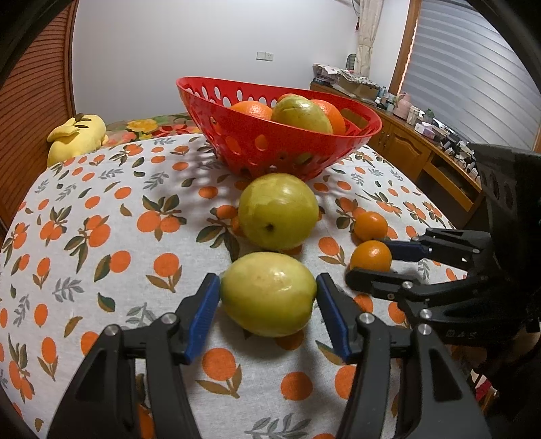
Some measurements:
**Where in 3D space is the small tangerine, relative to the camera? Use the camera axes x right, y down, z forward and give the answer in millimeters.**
(80, 24, 149)

